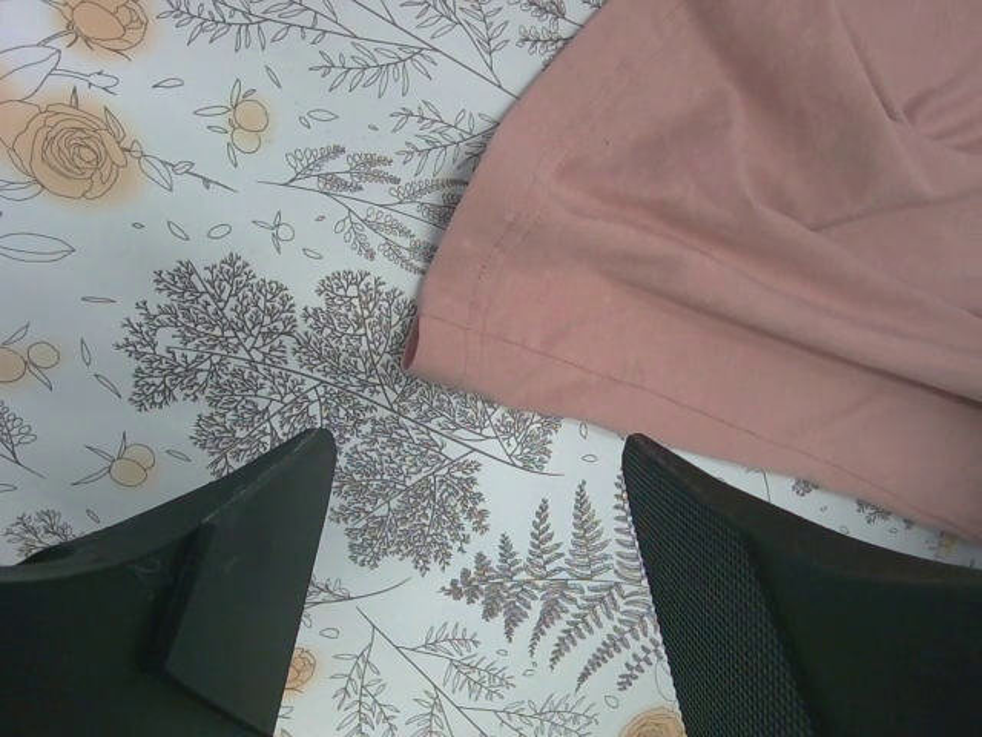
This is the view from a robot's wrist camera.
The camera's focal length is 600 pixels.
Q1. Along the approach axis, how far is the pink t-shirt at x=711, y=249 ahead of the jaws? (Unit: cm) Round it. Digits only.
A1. 11

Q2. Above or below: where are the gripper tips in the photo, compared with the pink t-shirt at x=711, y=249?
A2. below

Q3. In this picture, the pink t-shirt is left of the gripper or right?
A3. right

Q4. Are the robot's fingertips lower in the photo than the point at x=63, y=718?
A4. no

